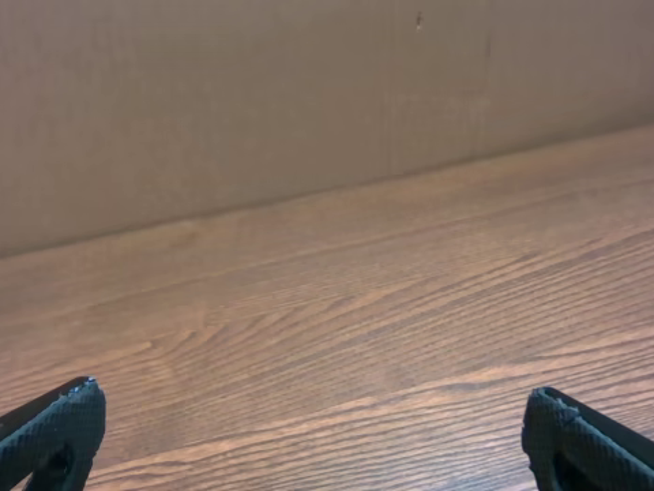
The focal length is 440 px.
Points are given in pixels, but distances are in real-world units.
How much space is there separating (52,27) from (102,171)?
167mm

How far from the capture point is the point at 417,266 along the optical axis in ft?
1.445

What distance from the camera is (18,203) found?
0.555m

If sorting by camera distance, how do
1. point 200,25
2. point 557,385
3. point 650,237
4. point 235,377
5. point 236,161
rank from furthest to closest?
point 236,161 → point 200,25 → point 650,237 → point 235,377 → point 557,385

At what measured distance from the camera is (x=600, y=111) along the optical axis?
2.191 feet

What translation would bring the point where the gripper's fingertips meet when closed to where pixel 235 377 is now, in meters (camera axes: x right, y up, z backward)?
(-0.068, -0.068, -0.245)

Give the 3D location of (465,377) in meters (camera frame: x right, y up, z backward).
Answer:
(0.097, -0.093, -0.314)

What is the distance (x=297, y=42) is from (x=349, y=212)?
0.211m

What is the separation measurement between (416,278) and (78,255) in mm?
427

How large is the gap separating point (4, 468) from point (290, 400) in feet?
0.856

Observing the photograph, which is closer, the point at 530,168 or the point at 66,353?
the point at 66,353

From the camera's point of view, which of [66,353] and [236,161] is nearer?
[66,353]

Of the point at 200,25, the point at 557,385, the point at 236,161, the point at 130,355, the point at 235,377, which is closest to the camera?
the point at 557,385

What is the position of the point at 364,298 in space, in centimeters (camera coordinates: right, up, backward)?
(3.4, -4.8, -40.7)

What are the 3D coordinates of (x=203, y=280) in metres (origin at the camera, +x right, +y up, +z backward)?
(-0.131, -0.037, -0.468)

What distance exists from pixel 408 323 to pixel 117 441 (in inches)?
9.20

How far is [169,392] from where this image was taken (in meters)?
0.335

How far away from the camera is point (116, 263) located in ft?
1.729

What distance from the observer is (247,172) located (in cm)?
59.6

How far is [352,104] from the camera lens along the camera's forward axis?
1.883ft

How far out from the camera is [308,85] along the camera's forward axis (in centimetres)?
54.9

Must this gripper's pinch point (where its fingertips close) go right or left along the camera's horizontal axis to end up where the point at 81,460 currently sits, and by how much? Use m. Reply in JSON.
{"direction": "left", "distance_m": 0.046}

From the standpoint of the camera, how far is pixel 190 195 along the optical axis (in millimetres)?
596

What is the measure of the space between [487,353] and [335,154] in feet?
1.189

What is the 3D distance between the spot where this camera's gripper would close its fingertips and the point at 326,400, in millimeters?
227

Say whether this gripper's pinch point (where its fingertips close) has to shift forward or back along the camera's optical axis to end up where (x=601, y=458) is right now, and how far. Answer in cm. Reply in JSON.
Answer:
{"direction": "back", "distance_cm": 2.3}

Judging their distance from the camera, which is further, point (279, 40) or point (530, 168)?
point (530, 168)
